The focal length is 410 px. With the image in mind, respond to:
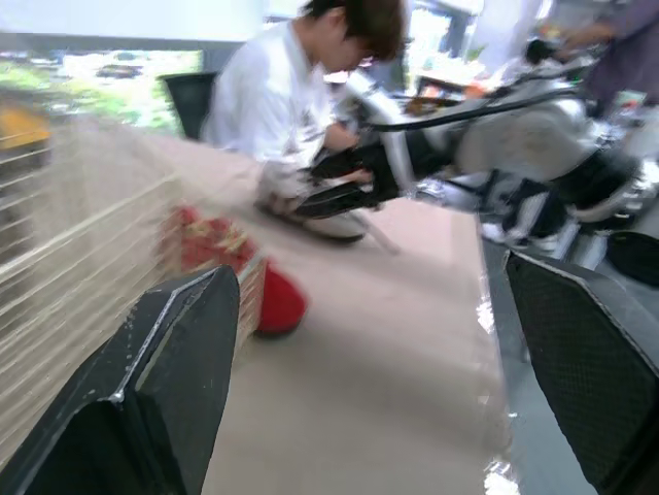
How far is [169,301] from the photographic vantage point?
0.070 meters

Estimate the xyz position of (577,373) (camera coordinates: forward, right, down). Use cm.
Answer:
(7.2, 4.4, 2.3)

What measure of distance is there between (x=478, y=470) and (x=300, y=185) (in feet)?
1.148

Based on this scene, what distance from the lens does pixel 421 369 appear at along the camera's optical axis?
13.27 inches

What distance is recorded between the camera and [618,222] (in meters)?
0.321

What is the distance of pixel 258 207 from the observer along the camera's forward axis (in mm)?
542

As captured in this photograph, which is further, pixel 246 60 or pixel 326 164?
pixel 246 60

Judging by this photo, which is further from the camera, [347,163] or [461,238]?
[461,238]

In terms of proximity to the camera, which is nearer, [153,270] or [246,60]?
[153,270]

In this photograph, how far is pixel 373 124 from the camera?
332mm

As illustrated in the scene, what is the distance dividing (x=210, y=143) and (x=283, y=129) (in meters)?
0.174

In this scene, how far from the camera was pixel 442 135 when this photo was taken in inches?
13.19

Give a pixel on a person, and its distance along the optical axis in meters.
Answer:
(299, 93), 0.894 meters

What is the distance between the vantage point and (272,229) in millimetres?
498

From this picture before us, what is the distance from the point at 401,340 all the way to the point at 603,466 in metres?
0.301

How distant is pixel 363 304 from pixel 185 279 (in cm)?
32.8

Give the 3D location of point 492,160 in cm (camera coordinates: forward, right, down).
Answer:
(33.2, 12.9, -7.1)

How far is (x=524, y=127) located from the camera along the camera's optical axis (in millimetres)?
307
